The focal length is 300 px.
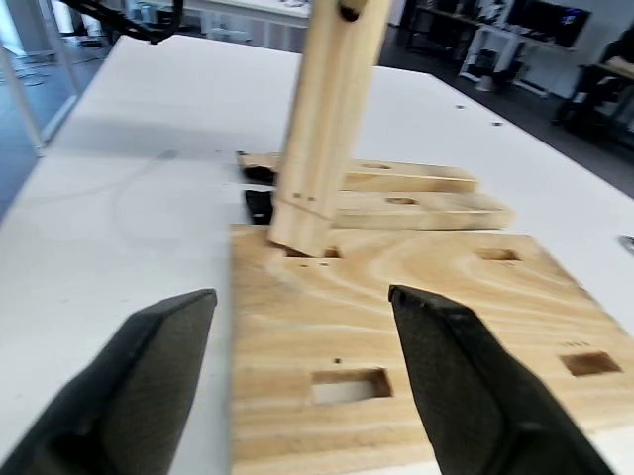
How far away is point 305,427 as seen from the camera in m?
0.127

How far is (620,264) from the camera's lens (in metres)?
0.306

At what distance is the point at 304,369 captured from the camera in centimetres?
14.6

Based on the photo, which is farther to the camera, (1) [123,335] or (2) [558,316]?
(2) [558,316]

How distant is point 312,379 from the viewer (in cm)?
14.6

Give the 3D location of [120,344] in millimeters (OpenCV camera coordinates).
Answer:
(-40, 17, 62)

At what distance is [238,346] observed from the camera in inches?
5.93

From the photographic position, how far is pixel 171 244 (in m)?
0.220

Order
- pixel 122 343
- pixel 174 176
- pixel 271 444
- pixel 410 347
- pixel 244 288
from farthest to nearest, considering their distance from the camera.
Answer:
pixel 174 176 → pixel 244 288 → pixel 271 444 → pixel 410 347 → pixel 122 343

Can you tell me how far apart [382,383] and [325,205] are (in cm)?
11.5

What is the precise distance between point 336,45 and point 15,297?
241 mm

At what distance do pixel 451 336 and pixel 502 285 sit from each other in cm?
18.5

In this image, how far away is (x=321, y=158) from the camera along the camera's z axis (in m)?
0.196

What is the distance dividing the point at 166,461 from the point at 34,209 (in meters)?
0.261

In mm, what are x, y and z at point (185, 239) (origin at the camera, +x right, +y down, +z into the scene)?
(-96, -16, 226)

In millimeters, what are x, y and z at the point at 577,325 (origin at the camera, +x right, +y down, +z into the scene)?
(176, 43, 199)

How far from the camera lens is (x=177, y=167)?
295mm

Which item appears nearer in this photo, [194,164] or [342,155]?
[342,155]

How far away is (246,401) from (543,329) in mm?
187

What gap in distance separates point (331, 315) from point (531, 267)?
17.6cm

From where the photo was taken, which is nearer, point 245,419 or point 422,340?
point 422,340

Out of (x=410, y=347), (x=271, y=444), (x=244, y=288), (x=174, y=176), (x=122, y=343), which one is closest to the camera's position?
(x=122, y=343)

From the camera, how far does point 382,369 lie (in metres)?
0.152
